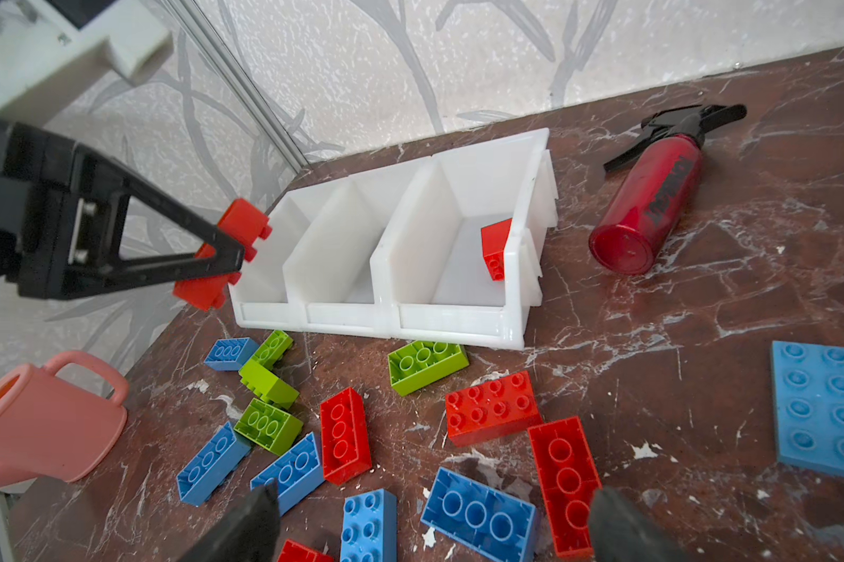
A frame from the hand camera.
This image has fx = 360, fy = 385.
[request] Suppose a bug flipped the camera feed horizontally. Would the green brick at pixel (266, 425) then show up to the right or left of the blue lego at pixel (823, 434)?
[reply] right
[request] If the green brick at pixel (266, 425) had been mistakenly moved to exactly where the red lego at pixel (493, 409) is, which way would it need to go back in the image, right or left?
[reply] left
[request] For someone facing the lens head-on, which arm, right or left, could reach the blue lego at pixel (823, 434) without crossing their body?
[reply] left
